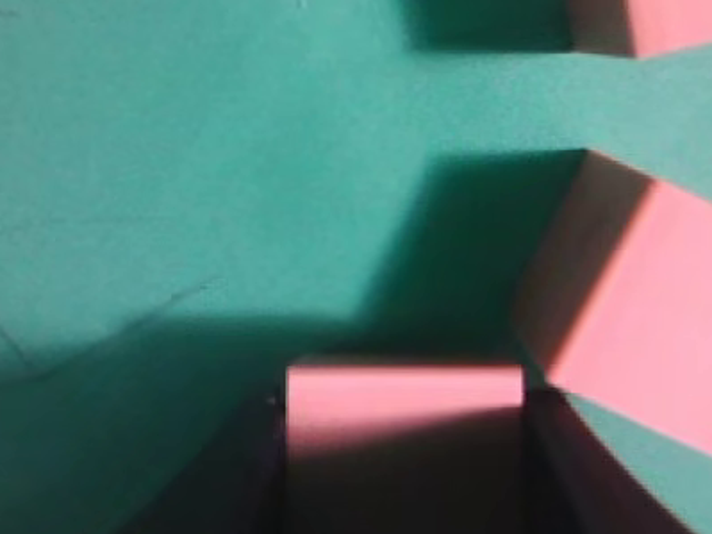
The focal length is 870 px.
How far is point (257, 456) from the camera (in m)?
0.097
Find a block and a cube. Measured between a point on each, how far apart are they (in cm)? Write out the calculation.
Block: pixel (664, 309), depth ≈ 11.5 cm
Cube: pixel (404, 449), depth ≈ 10.9 cm
Gap in the image plane ≈ 3.8 cm
Depth gap = 11.5 - 10.9 = 0.6 cm
Total distance = sqrt(gap in the image plane^2 + depth gap^2) = sqrt(3.8^2 + 0.6^2) = 3.8 cm
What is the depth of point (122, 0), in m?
0.130
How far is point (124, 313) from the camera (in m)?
0.140
